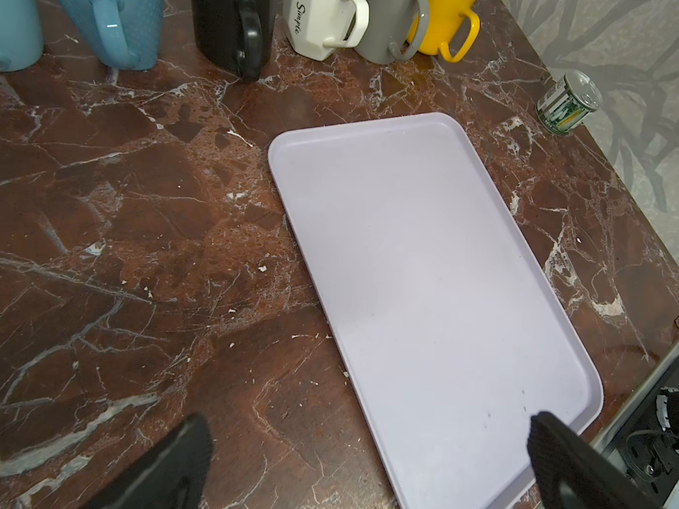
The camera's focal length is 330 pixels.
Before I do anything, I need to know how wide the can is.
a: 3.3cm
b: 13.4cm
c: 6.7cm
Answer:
c: 6.7cm
